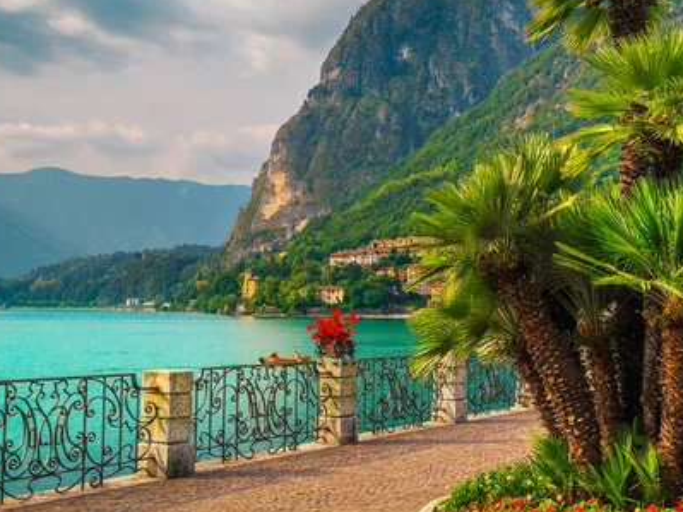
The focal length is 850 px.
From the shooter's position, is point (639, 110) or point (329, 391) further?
point (329, 391)

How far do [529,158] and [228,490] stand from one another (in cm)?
514

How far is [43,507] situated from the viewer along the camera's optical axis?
346 inches

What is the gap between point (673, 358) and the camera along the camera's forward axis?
21.5 ft

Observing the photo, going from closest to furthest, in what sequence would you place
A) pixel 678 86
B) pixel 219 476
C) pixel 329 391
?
pixel 678 86 → pixel 219 476 → pixel 329 391

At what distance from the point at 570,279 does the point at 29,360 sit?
61.2 metres

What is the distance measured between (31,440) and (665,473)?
24.1 ft

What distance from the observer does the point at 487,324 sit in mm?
7693

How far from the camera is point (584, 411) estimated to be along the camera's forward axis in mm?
7101

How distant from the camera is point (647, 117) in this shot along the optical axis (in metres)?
6.69

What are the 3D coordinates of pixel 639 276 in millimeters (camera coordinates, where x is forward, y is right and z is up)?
(6518, 2325, -161)

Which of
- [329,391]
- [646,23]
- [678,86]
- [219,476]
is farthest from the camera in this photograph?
[329,391]

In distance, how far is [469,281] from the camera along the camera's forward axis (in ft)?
24.2

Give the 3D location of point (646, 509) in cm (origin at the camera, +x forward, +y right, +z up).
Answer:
(662, 241, -200)

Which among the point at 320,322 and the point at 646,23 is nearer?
the point at 646,23

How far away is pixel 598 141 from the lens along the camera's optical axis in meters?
7.04

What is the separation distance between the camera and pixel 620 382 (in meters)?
7.49

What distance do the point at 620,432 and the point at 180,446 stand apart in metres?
5.48

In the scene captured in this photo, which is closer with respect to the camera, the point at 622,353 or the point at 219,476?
the point at 622,353

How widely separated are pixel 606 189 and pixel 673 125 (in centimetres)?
105

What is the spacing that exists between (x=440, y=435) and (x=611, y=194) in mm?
8032

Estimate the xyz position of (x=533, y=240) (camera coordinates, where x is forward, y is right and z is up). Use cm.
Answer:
(708, 162, 13)

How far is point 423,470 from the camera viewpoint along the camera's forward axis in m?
11.0
